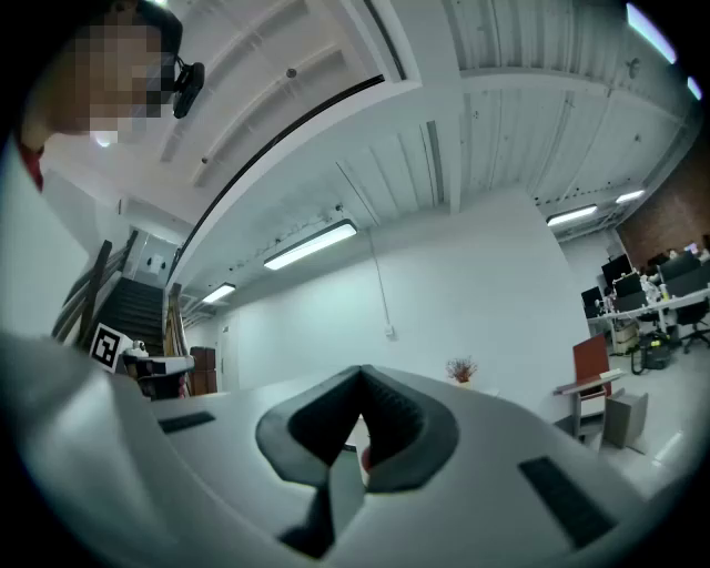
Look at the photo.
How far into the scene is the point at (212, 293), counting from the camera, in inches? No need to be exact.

I'd estimate 91 in.

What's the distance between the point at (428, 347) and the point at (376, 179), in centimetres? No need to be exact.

Best guess: 166 cm.

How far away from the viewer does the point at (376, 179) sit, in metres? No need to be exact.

It's roughly 1.43 m from the lens.

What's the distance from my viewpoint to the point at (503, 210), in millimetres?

Estimated at 1420 mm.

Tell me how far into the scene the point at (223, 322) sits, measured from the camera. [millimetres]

Around 3182 mm.

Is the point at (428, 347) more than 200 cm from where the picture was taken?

No.

